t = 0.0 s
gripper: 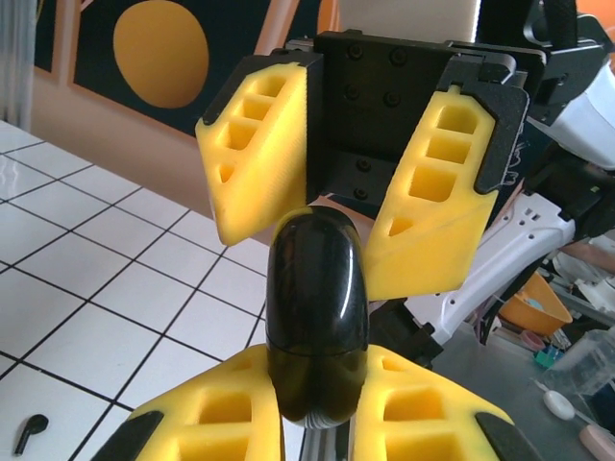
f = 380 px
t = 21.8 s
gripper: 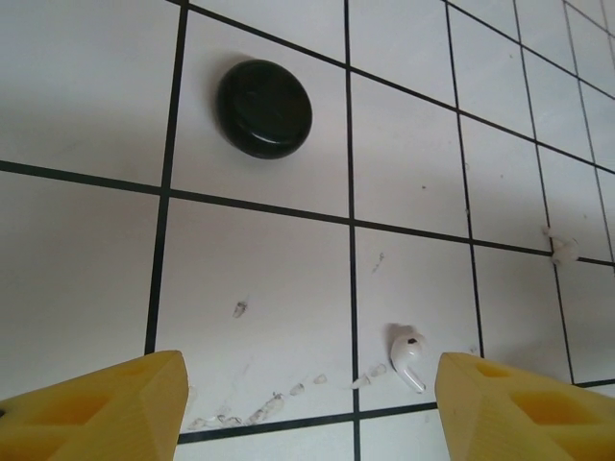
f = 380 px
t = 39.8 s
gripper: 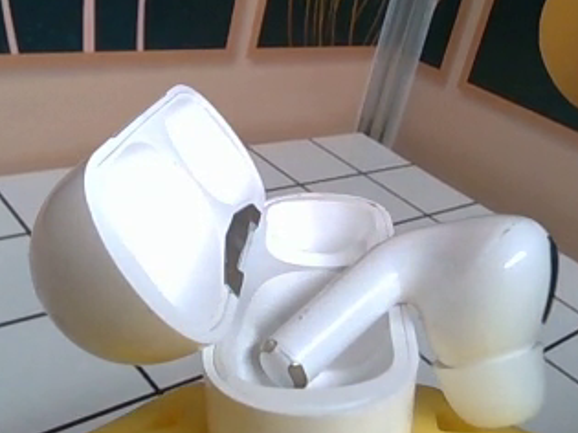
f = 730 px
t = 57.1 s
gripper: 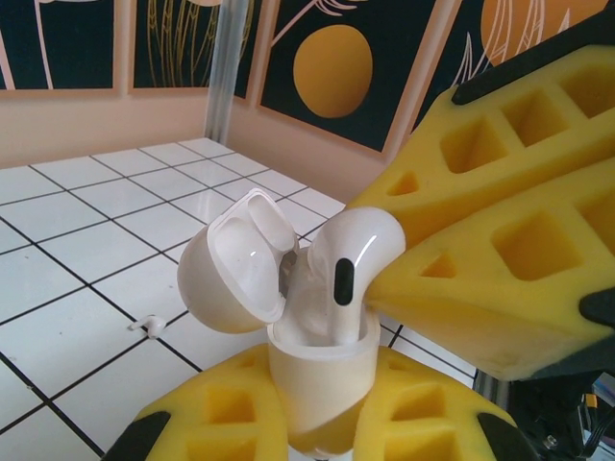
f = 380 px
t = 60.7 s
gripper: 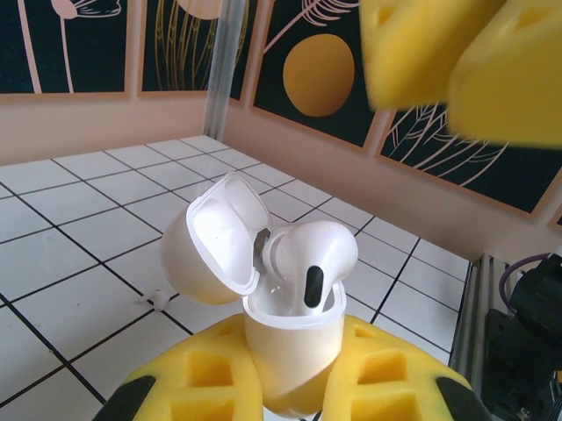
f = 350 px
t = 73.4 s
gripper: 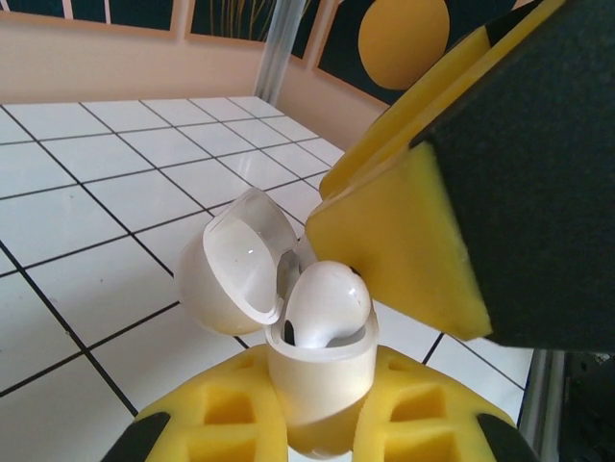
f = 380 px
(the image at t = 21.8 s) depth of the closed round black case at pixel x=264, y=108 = 0.180 m.
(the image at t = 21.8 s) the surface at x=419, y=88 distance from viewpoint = 0.266 m.
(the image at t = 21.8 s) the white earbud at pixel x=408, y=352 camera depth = 0.204 m.
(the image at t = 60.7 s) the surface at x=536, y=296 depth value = 0.373 m.
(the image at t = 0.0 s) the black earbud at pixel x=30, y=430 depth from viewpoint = 0.323 m.
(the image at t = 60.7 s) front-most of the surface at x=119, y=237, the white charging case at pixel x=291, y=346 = The white charging case at pixel x=291, y=346.
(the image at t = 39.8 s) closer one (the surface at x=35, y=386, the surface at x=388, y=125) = The surface at x=35, y=386.
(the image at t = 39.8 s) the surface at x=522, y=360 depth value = 0.076 m.
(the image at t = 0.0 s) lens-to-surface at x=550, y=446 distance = 0.582 m.
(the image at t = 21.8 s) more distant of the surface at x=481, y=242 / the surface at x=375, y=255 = The surface at x=481, y=242.
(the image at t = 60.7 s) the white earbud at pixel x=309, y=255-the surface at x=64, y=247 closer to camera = The white earbud at pixel x=309, y=255.
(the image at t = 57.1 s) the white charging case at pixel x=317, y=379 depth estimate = 0.065 m.
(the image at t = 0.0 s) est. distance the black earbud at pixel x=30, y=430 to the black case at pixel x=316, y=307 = 0.382 m.
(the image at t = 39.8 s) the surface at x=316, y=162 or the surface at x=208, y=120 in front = The surface at x=208, y=120.
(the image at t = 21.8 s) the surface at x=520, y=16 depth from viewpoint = 0.363 m.
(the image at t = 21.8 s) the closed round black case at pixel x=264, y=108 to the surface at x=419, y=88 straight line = 0.138 m.
